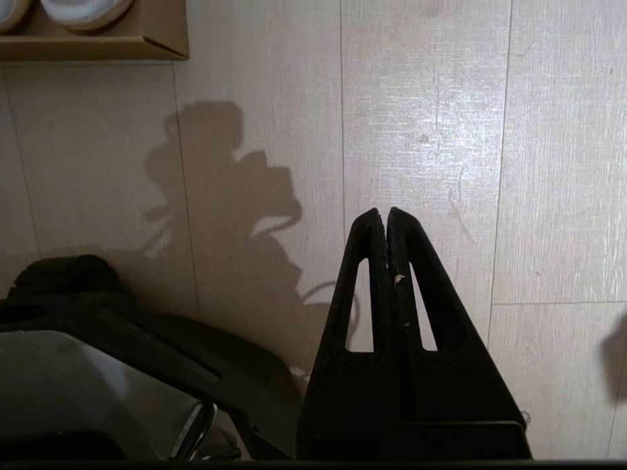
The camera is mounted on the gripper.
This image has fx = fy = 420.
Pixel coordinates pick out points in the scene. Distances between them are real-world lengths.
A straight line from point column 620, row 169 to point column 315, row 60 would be 42.9cm long.
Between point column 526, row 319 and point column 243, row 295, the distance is 41.1cm.
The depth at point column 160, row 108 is 54.5cm.
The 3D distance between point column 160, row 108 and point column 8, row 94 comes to 18.8cm.
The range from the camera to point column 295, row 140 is 54.4cm.
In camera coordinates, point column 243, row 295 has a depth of 60.1cm.
